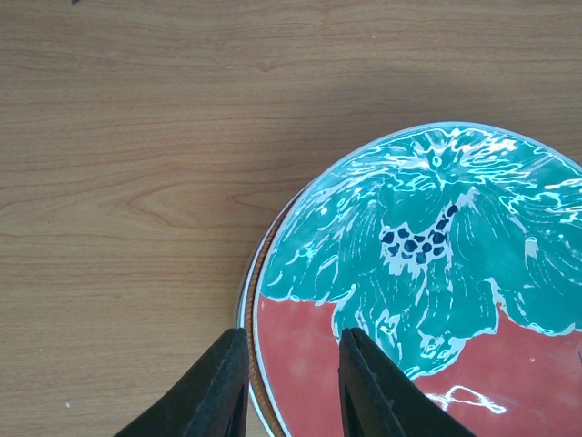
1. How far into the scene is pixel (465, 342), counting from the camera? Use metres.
Roughly 0.202 metres
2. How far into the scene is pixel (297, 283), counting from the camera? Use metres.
Roughly 0.198 metres
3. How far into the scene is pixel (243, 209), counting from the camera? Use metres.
Roughly 0.241 metres
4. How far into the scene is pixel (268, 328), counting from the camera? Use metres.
Roughly 0.190 metres
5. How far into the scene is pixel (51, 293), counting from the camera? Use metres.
Roughly 0.228 metres
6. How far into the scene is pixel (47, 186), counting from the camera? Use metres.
Roughly 0.233 metres
